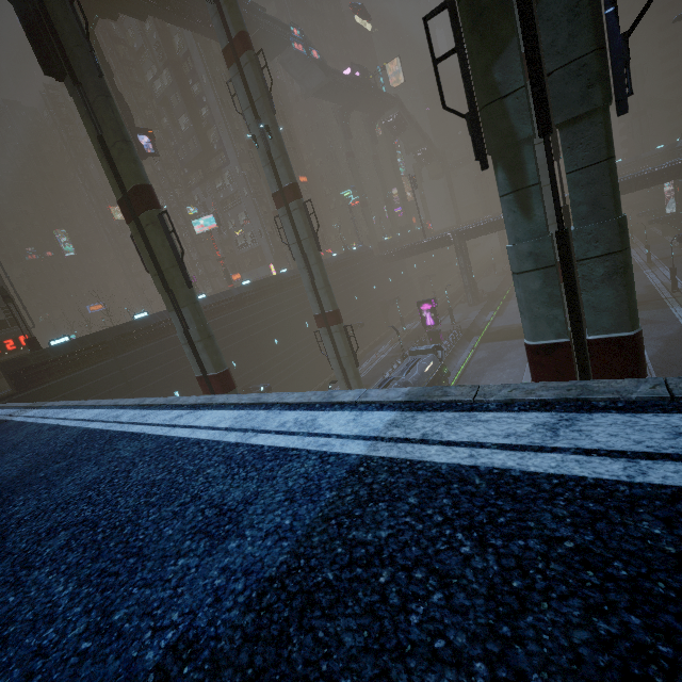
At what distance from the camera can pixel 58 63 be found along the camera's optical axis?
1374cm

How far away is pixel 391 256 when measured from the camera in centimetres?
5750

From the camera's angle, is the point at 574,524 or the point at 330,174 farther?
the point at 330,174

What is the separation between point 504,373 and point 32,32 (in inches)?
1429

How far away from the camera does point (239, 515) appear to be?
2.48 m

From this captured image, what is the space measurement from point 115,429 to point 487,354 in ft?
122

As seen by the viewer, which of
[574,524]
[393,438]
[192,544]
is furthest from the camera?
[393,438]

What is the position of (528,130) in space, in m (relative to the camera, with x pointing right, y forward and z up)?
(3.77, 6.88, 4.25)

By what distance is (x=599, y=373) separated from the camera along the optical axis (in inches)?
305

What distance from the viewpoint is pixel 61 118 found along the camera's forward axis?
64250mm

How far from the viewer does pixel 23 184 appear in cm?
6819

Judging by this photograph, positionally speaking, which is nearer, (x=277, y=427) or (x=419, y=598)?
(x=419, y=598)

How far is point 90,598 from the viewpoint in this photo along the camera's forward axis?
2164 millimetres

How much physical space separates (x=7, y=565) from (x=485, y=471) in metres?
3.87

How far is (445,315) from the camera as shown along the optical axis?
5369 cm

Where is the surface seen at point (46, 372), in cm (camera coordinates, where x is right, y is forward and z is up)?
(-1900, 2198, -203)

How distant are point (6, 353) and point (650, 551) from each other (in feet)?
128

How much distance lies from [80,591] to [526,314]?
8821 millimetres

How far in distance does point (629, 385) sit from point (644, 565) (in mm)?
1500

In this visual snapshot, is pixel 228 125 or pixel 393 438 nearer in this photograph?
pixel 393 438

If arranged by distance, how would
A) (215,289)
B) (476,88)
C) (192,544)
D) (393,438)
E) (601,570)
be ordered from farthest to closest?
(215,289) → (476,88) → (393,438) → (192,544) → (601,570)

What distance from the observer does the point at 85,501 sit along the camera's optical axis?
138 inches

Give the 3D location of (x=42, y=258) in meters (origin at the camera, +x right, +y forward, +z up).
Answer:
(-60.54, 69.06, 16.73)
